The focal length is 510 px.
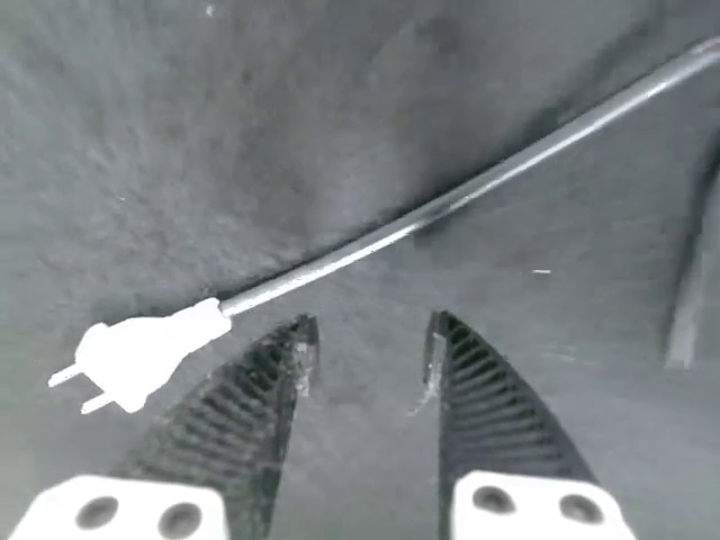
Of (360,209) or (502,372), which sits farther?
(360,209)

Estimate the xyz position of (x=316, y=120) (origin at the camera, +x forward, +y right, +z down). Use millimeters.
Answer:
(132, -13, -39)

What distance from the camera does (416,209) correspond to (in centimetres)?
14.3

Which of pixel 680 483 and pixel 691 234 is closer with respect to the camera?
pixel 691 234

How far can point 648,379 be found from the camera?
173 mm

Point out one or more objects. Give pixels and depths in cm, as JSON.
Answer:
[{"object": "plug", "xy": [140, 358], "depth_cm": 15.7}]

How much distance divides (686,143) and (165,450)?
0.474 feet

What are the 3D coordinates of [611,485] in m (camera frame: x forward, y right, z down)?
(0.197, 0.094, 0.083)

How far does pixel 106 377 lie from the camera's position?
159 millimetres

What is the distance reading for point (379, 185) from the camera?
0.14 meters

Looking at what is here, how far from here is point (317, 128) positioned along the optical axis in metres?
0.13

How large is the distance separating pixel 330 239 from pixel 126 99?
63 millimetres

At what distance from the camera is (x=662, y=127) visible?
13.4cm

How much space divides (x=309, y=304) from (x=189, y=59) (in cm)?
7.4

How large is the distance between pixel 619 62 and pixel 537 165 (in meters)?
0.03

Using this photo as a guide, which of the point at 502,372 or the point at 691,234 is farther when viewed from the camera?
the point at 691,234

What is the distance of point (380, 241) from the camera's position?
5.78 inches

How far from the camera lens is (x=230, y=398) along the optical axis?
99mm
